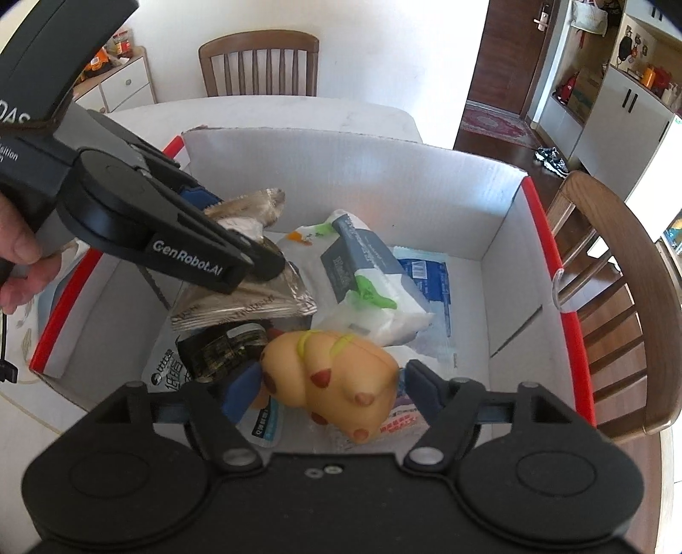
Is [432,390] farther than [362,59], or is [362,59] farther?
[362,59]

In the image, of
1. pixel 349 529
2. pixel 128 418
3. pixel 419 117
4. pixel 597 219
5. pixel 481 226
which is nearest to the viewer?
pixel 349 529

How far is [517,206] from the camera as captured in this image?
204 millimetres

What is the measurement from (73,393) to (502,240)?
323mm

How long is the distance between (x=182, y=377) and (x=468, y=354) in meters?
0.21

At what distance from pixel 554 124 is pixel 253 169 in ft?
9.10

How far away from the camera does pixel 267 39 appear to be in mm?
815

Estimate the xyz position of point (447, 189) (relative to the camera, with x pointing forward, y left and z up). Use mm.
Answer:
(224, -86, 77)

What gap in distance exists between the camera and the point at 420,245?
27.6 cm

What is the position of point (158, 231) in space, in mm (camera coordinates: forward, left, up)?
(89, 56, 19)

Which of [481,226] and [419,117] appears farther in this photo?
[419,117]

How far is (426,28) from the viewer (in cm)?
76.3

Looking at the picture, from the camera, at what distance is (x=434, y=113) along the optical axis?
1.04m

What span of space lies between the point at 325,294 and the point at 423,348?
76 millimetres

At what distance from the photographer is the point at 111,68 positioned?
2.384ft

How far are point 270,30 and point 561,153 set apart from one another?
2.25 meters

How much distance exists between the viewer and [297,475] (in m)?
0.05

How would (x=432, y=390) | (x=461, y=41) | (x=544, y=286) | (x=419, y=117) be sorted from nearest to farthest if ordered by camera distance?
(x=432, y=390) → (x=544, y=286) → (x=461, y=41) → (x=419, y=117)

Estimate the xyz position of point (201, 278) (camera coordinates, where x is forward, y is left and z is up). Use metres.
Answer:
(0.115, 0.051, 0.005)

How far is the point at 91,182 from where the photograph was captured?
0.07 metres

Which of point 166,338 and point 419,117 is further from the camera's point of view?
point 419,117

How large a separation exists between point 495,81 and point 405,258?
282.9cm

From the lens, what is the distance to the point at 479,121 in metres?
2.06
